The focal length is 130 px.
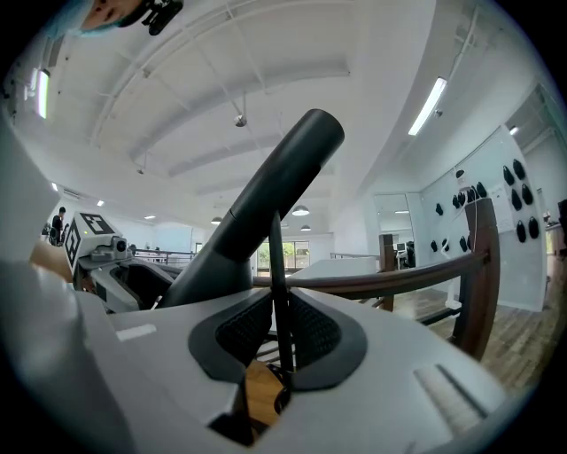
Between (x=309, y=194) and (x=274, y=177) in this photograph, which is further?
(x=309, y=194)

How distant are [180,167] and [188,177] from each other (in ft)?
2.051

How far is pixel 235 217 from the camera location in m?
0.122

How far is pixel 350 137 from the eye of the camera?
7.566ft

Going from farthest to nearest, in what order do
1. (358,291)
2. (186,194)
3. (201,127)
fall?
(186,194), (201,127), (358,291)

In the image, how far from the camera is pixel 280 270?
0.371 feet

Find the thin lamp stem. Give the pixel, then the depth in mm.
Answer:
[275, 275], 112 mm

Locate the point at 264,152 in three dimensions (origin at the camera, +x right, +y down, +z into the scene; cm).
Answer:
(-45.1, -203.8, 355.3)

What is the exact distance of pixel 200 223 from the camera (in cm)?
584.3

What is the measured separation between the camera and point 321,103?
2.053m

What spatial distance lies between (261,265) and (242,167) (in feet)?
14.440

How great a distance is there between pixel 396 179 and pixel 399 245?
2506mm

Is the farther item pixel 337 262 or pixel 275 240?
pixel 337 262

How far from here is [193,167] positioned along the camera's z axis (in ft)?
12.426

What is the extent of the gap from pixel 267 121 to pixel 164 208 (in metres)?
5.426

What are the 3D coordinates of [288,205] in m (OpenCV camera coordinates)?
(0.008, -0.017, 0.126)

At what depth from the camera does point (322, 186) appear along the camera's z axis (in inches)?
193.79

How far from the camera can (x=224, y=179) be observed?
4713 mm
